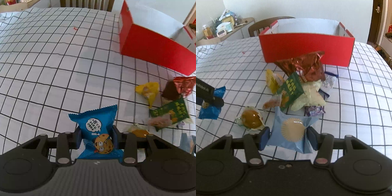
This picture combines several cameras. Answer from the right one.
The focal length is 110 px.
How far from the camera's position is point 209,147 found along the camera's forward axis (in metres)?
0.057

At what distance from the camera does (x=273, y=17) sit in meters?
0.981

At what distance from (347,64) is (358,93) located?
0.375 ft

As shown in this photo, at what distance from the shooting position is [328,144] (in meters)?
0.075

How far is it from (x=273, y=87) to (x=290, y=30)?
0.342m

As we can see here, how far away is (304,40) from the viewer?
0.283m

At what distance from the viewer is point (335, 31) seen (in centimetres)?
41.6

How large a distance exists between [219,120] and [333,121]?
27.5cm

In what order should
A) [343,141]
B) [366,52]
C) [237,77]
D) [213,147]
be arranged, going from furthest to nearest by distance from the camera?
1. [366,52]
2. [237,77]
3. [343,141]
4. [213,147]

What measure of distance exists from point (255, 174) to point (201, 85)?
146 millimetres

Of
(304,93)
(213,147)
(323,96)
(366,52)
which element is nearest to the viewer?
(213,147)

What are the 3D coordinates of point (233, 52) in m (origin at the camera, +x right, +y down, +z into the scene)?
(-0.308, -0.238, 0.483)

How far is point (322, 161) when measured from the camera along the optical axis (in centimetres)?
5.5

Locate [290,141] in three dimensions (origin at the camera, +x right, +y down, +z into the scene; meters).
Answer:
(-0.004, 0.052, 0.129)

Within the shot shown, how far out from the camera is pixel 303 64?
219 mm

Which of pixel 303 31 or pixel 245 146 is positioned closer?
pixel 245 146

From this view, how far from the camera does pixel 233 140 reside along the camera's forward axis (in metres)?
0.078

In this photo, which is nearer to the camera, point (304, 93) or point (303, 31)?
point (304, 93)

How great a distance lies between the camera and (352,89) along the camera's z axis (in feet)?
0.894

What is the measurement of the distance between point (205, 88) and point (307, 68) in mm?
188

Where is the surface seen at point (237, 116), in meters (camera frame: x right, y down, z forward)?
(-0.137, 0.043, 0.244)

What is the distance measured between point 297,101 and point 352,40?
0.768ft

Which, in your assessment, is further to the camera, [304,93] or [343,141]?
[304,93]
